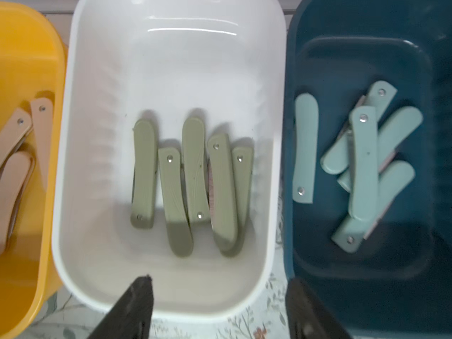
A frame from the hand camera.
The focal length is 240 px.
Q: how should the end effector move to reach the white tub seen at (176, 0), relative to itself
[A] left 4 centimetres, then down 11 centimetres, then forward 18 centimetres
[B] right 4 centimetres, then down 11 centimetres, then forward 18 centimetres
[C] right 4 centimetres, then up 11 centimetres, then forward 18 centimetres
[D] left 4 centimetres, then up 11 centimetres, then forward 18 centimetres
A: D
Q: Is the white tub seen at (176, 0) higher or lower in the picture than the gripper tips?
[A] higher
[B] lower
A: A
